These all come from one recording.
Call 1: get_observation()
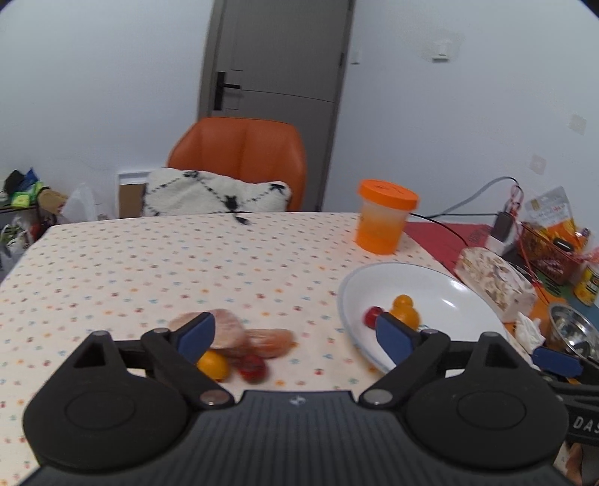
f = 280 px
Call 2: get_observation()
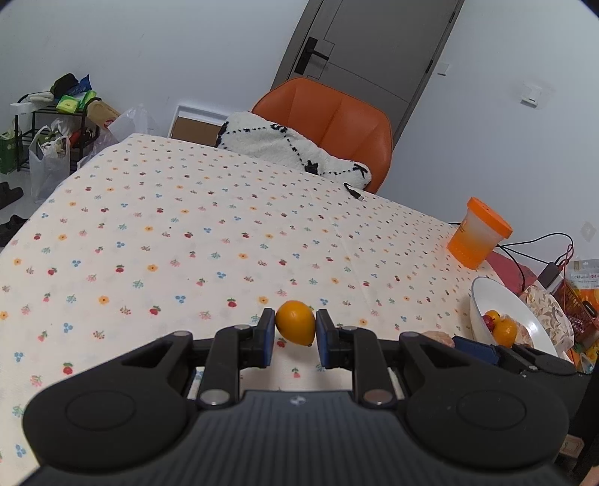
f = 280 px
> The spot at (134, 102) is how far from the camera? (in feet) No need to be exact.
4 feet.
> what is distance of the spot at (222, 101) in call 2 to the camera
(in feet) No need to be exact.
5 feet.
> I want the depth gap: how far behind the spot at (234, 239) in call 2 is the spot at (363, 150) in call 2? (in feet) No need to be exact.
2 feet.
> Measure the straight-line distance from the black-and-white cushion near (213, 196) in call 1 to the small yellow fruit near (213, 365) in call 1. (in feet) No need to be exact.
2 feet.
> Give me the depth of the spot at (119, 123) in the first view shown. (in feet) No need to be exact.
4 feet.
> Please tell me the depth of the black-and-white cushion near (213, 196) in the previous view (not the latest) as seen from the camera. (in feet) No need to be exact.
3 feet.
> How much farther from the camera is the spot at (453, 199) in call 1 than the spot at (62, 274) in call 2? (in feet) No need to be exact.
3 feet.
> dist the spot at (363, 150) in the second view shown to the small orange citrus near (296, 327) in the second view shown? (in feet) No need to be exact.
3 feet.
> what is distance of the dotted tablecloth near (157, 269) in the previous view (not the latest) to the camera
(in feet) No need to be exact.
1 foot.
